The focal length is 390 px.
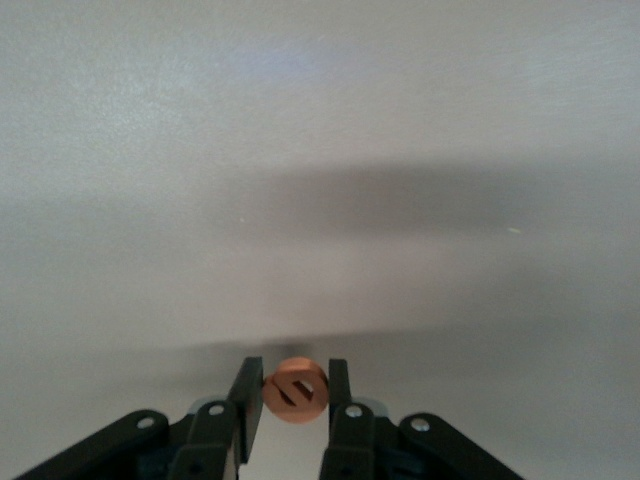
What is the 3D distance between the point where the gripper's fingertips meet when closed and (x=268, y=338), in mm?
25

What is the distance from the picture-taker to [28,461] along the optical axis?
194 millimetres

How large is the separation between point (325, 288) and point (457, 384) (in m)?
0.08

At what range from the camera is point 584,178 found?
0.16 metres

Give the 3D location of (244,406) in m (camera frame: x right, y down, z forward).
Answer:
(-0.025, 0.054, 0.125)

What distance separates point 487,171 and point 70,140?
17.2 centimetres

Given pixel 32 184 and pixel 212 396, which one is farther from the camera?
pixel 212 396

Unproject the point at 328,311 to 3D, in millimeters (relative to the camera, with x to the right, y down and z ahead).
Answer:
(3, 31, 174)

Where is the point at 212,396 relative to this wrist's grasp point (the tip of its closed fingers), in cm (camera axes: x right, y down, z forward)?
(-4.2, 1.4, 2.0)

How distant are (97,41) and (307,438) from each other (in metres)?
0.20

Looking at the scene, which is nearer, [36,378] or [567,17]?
[567,17]

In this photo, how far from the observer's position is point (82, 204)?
0.537ft

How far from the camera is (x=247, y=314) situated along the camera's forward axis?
0.17 meters

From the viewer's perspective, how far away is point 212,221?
165mm

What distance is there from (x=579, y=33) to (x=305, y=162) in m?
0.12

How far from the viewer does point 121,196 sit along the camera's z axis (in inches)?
6.41

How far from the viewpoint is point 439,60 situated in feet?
0.49

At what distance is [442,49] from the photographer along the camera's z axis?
5.87 inches

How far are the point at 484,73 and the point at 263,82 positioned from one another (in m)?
0.09

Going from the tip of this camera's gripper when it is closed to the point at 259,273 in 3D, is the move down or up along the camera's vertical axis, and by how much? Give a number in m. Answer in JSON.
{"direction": "up", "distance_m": 0.046}

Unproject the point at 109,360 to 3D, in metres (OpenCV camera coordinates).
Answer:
(-0.100, 0.056, 0.180)

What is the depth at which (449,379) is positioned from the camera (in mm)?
181

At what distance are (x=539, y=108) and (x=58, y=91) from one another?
0.19 m

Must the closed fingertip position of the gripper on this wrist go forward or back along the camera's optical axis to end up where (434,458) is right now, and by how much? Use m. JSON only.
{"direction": "back", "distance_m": 0.068}
